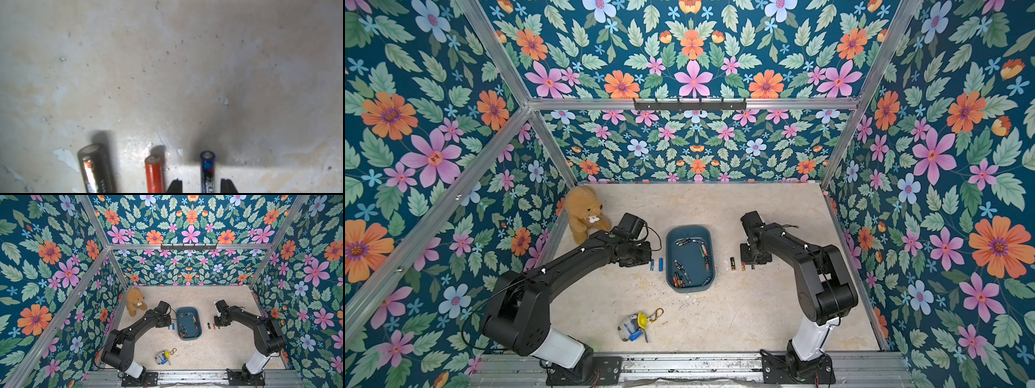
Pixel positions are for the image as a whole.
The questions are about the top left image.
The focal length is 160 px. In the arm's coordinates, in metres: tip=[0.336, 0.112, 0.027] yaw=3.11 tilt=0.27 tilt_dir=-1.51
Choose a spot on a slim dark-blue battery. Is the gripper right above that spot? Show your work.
Slim dark-blue battery: at (206, 184)
Where the gripper would land: (201, 182)
Offset right in the picture: about 0.003 m
Offset up in the picture: about -0.001 m
Picture right, in the arm's axes = (cos(yaw), sin(yaw)) = (cos(3.11), sin(3.11)) = (-1.000, 0.032)
Picture up, in the arm's axes = (-sin(yaw), cos(yaw)) = (-0.032, -1.000)
Move = offset right * picture right + offset up * picture up = 0.003 * (-1.000, 0.032) + (-0.001) * (-0.032, -1.000) = (-0.003, 0.001) m
Target = tip + move = (0.336, 0.112) + (-0.003, 0.001) = (0.333, 0.113) m
Length of the move = sqrt((-0.003)^2 + 0.001^2) = 0.003 m
Lined up (within 0.02 m)? 0.003 < 0.02, so yes
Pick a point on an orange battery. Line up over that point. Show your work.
Orange battery: at (154, 175)
Where the gripper would land: (201, 182)
Offset right in the picture: about -0.030 m
Offset up in the picture: about 0.005 m
Picture right, in the arm's axes = (cos(yaw), sin(yaw)) = (cos(3.11), sin(3.11)) = (-1.000, 0.032)
Picture up, in the arm's axes = (-sin(yaw), cos(yaw)) = (-0.032, -1.000)
Move = offset right * picture right + offset up * picture up = -0.030 * (-1.000, 0.032) + 0.005 * (-0.032, -1.000) = (0.030, -0.006) m
Target = tip + move = (0.336, 0.112) + (0.030, -0.006) = (0.366, 0.106) m
Length of the move = sqrt(0.030^2 + (-0.006)^2) = 0.031 m
Lined up to begin with (within 0.02 m)? 0.031 >= 0.02, so no
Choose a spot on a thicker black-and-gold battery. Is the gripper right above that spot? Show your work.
Thicker black-and-gold battery: at (97, 184)
Where the gripper would land: (201, 182)
Offset right in the picture: about -0.064 m
Offset up in the picture: about 0.000 m
Picture right, in the arm's axes = (cos(yaw), sin(yaw)) = (cos(3.11), sin(3.11)) = (-1.000, 0.032)
Picture up, in the arm's axes = (-sin(yaw), cos(yaw)) = (-0.032, -1.000)
Move = offset right * picture right + offset up * picture up = -0.064 * (-1.000, 0.032) + 0.000 * (-0.032, -1.000) = (0.064, -0.002) m
Target = tip + move = (0.336, 0.112) + (0.064, -0.002) = (0.400, 0.110) m
Length of the move = sqrt(0.064^2 + (-0.002)^2) = 0.064 m
Lined up (within 0.02 m)? 0.064 >= 0.02, so no
